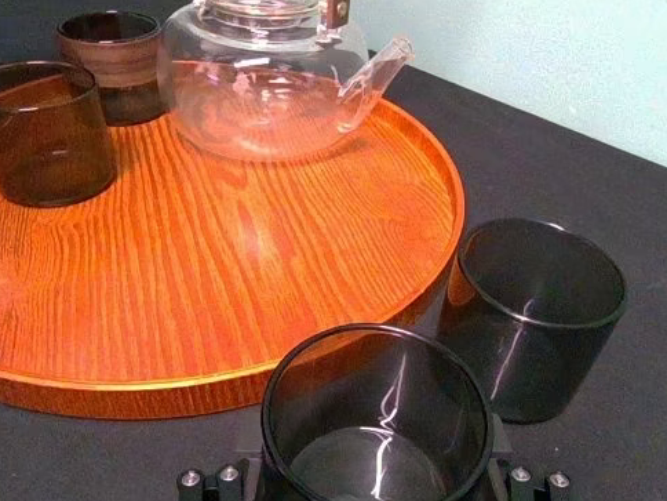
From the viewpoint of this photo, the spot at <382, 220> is 32.3 centimeters away.
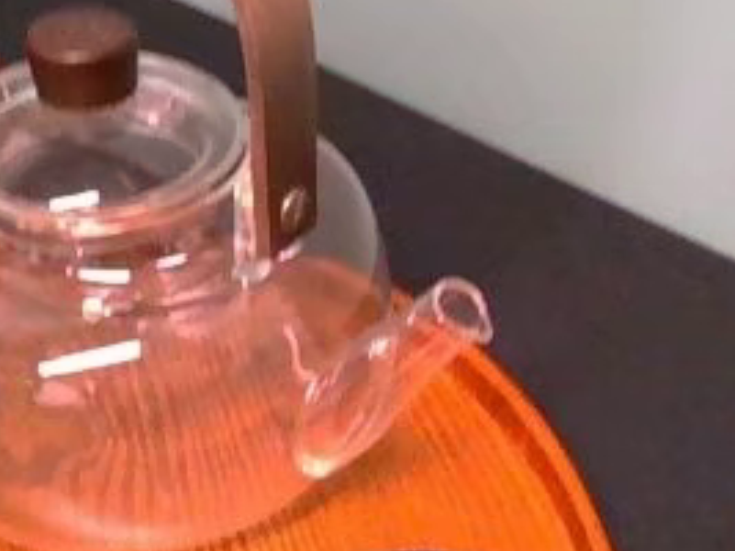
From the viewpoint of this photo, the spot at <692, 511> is 30.5 centimeters away.
